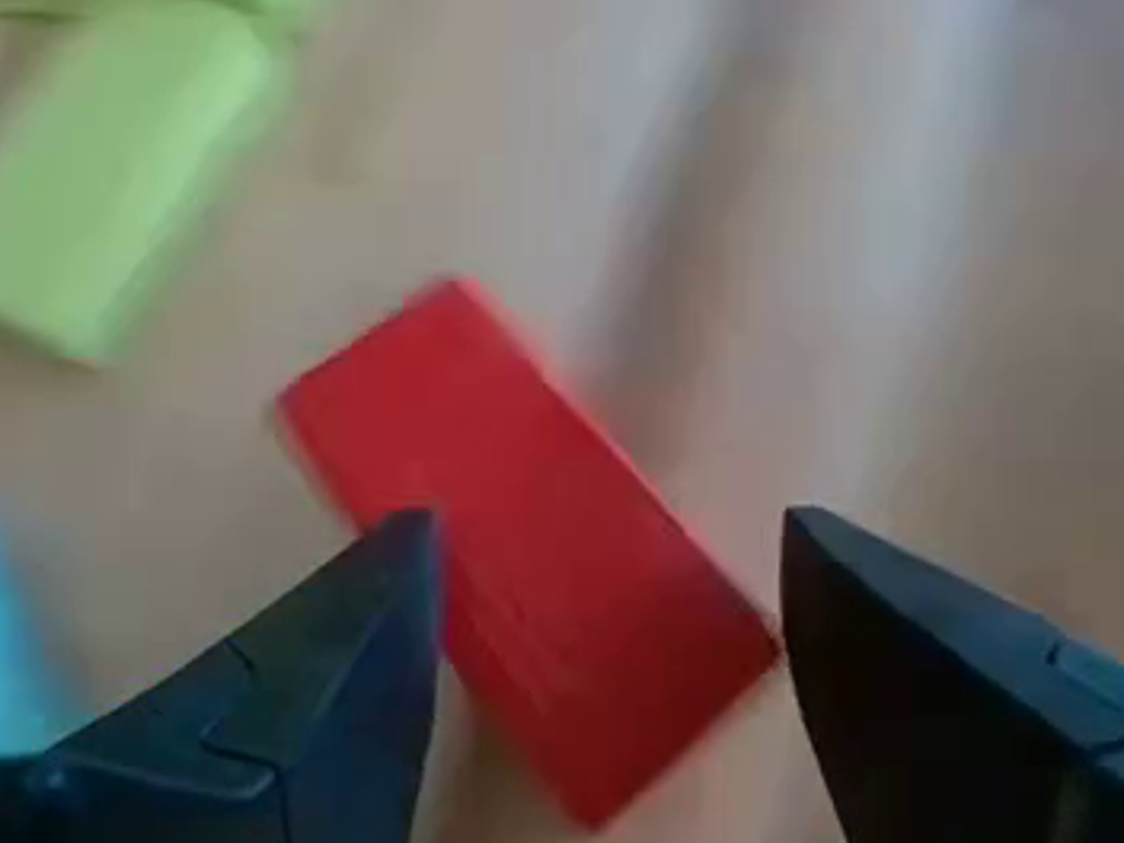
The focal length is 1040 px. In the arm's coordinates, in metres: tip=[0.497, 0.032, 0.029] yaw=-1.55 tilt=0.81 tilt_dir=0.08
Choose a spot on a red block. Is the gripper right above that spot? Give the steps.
Red block: at (608, 640)
Where the gripper would land: (623, 558)
Offset right in the image ≈ -0.002 m
Offset up in the image ≈ -0.008 m
Image right, in the arm's axes = (cos(yaw), sin(yaw)) = (cos(-1.55), sin(-1.55)) = (0.021, -1.000)
Image up, in the arm's axes = (-sin(yaw), cos(yaw)) = (1.000, 0.021)
Move = offset right × image right + offset up × image up = -0.002 × (0.021, -1.000) + (-0.008) × (1.000, 0.021) = (-0.008, 0.002) m
New position = tip + move = (0.497, 0.032) + (-0.008, 0.002) = (0.489, 0.034) m
Length of the move = √((-0.008)² + 0.002²) = 0.008 m
Lined up (within 0.02 m)? 0.008 < 0.02, so yes
